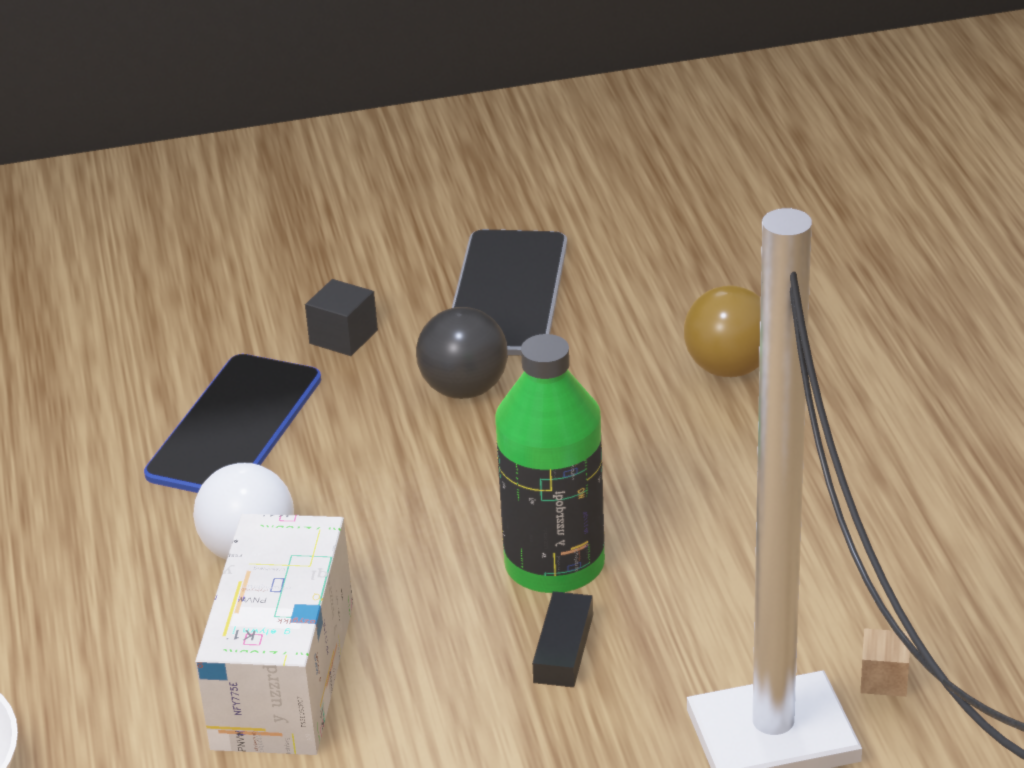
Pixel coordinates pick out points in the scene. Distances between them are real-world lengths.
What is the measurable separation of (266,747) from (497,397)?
15.02 inches

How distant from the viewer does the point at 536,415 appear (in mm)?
1514

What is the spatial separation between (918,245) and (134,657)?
28.20 inches

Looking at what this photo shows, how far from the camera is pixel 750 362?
1.738 m

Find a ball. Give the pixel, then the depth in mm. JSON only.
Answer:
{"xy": [235, 501], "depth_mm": 1584}

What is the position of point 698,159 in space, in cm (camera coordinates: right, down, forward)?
(15.5, -18.7, 201.5)

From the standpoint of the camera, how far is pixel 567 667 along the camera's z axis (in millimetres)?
1506

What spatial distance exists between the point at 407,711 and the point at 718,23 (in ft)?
2.806

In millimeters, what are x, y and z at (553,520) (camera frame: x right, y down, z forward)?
(27, 88, 1550)

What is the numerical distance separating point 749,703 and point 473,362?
14.40 inches

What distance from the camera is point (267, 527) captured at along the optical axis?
60.50 inches

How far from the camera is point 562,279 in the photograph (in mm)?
1881

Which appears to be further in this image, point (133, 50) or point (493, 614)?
point (133, 50)

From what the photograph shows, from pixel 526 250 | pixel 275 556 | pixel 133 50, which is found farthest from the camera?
pixel 133 50

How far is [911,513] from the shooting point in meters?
1.636

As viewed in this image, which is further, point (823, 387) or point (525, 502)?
point (823, 387)

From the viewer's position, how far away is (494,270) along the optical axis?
6.171 feet

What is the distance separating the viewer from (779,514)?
1.351 m
